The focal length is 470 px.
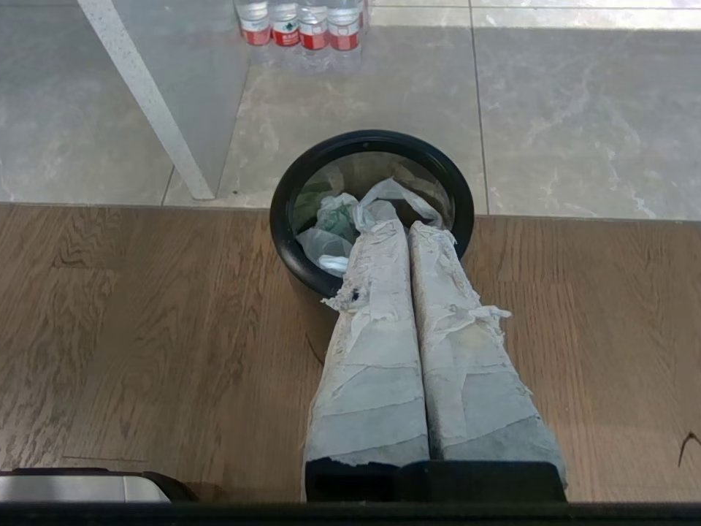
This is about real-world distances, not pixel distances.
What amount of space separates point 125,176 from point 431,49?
28.56 inches

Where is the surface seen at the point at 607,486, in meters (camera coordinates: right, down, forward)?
(0.366, 0.318, 0.650)

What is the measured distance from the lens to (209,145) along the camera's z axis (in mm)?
862

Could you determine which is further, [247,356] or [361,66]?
[361,66]

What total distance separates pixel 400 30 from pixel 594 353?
0.843m

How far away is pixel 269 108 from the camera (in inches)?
39.74

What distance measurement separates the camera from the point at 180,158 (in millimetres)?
793

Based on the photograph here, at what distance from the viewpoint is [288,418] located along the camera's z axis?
70.4cm

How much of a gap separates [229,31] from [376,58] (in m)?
0.327

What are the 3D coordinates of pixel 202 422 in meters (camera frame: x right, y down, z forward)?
(-0.222, 0.239, 0.708)

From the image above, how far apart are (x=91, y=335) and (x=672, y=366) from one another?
0.936 metres

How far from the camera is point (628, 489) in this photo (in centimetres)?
65.0

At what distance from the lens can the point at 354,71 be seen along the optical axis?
1056 mm

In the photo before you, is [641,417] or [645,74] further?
[645,74]

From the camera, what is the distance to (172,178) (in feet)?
3.063

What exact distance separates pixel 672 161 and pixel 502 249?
40.8cm

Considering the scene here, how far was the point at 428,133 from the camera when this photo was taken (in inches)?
37.63

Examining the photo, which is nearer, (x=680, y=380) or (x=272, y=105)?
(x=680, y=380)

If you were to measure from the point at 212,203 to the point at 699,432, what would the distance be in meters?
0.892

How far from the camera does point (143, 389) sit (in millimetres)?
735

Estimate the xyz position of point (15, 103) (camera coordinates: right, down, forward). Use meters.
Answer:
(-0.748, -0.356, 1.064)
